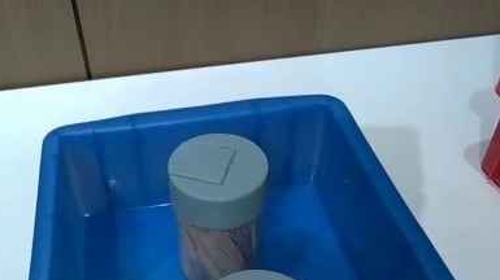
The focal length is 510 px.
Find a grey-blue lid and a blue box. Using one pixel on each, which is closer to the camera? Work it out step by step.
Grey-blue lid: pixel (218, 171), depth: about 23.3 cm
Blue box: pixel (342, 232), depth: about 30.0 cm
Compare the depths: 23.3 < 30.0
Answer: grey-blue lid
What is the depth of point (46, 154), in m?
0.273
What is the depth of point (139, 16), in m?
0.432
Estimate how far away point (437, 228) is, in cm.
32.2
